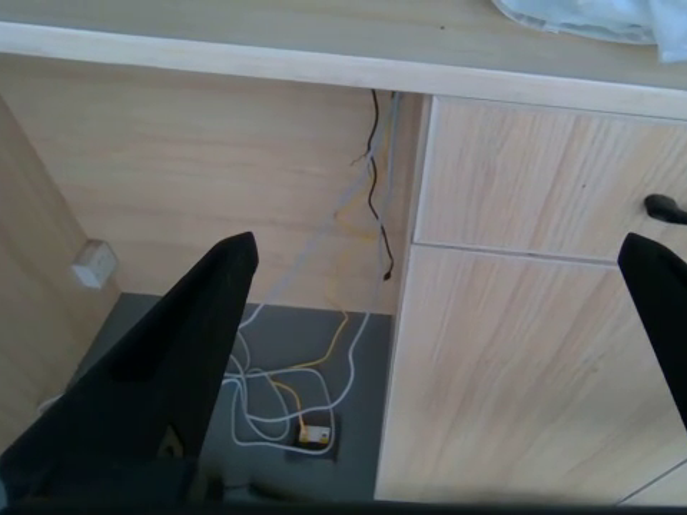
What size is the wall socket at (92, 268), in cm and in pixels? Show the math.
Actual size ≈ 10.4 cm
Opposite edges: (82, 284), (108, 244)
Size in pixels = √((108 - 82)² + (284 - 244)²) = 48 px
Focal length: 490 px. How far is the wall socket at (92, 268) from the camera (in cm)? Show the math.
Depth = focal length · actual size / size in pixels = 490 · 10.4 / 48 = 106.2 cm
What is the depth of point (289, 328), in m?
1.26
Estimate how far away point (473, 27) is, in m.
0.29
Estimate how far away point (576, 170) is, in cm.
30.3
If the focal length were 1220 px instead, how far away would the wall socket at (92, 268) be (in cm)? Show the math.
Depth = focal length · actual size / size in pixels = 1220 · 10.4 / 48 = 264.3 cm
